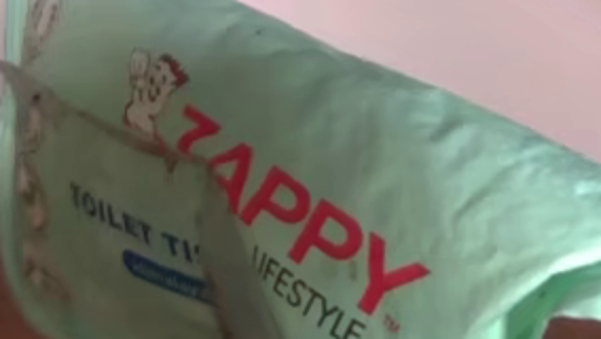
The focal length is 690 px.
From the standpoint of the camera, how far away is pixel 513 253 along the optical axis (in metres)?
0.076

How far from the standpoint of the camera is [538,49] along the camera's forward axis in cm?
57.2

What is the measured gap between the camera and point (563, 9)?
1.776ft

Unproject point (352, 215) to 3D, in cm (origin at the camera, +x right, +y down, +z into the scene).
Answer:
(0.6, 0.5, 8.1)

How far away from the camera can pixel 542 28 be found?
0.555 metres

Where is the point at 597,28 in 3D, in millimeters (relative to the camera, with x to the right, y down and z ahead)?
(248, -117, 551)

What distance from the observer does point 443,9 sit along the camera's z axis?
55.1 centimetres

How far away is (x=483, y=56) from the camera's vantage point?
0.582 metres

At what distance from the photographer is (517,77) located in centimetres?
59.6

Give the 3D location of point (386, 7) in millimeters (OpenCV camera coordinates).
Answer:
(70, -131, 554)

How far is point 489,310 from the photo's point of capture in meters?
0.075

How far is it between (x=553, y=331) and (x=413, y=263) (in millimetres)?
792

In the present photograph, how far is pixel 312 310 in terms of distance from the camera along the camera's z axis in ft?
0.260
